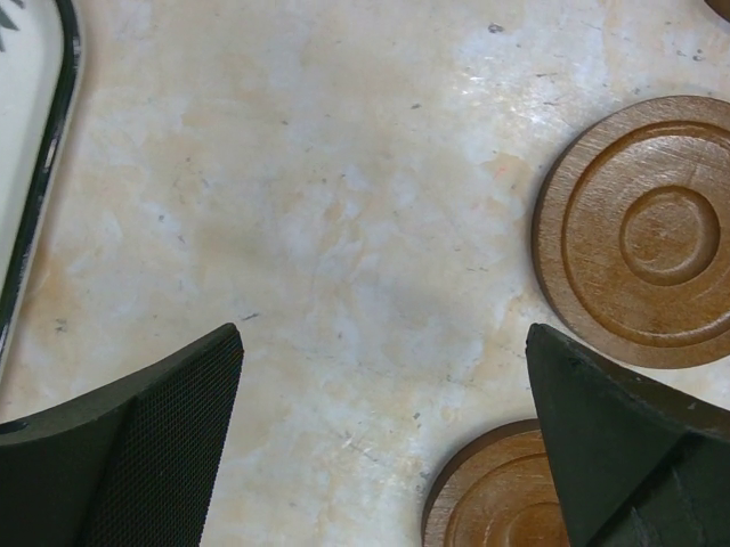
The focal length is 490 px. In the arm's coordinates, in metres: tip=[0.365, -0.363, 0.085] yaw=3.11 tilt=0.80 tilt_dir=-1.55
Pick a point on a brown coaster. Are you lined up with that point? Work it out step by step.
Brown coaster: at (675, 215)
Spot straight below the gripper: (390, 307)
Gap right in the image ≈ 0.117 m
Gap up in the image ≈ 0.040 m
Image right, in the arm's axes = (cos(yaw), sin(yaw)) = (cos(3.11), sin(3.11)) = (-1.000, 0.032)
Image up, in the arm's axes = (-sin(yaw), cos(yaw)) = (-0.032, -1.000)
Move = gap right · image right + gap up · image up = 0.117 · (-1.000, 0.032) + 0.040 · (-0.032, -1.000) = (-0.118, -0.036) m
Target = tip + move = (0.365, -0.363) + (-0.118, -0.036) = (0.247, -0.399) m
Length of the move = √((-0.118)² + (-0.036)²) = 0.123 m
Lined up (within 0.02 m)? 0.123 ≥ 0.02, so no
